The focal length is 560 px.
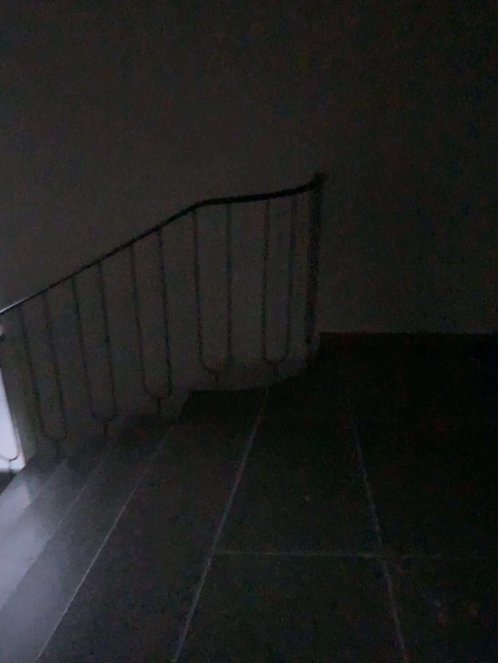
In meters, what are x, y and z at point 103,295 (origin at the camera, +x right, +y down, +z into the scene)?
(-0.77, -0.16, 2.98)

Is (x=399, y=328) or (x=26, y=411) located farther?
(x=26, y=411)

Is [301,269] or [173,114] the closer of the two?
[173,114]

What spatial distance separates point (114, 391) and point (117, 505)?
3.83ft

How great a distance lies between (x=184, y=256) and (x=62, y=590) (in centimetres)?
162

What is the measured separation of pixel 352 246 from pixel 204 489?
1449 mm

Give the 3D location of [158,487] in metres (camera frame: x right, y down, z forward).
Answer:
(-0.33, 0.60, 2.04)

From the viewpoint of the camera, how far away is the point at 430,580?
65.4 inches

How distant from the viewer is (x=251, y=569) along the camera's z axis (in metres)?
1.71

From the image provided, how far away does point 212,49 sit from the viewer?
96.7 inches

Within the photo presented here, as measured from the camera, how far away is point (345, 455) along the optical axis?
7.18 ft

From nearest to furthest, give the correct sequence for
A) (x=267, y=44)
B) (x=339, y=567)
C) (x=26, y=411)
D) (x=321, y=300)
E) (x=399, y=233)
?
1. (x=339, y=567)
2. (x=267, y=44)
3. (x=399, y=233)
4. (x=321, y=300)
5. (x=26, y=411)

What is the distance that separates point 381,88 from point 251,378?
158 cm

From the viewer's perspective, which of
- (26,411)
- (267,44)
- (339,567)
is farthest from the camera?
(26,411)

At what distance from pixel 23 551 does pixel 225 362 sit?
1336 millimetres

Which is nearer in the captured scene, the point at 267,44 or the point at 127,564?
the point at 127,564

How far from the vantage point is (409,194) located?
2.68m

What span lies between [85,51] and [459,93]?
5.49ft

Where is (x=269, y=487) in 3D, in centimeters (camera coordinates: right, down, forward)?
(8, 60, 204)

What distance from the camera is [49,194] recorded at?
9.07 ft

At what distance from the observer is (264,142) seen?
2.61m

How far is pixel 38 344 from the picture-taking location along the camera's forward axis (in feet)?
10.3

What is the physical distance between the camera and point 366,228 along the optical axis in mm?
2768
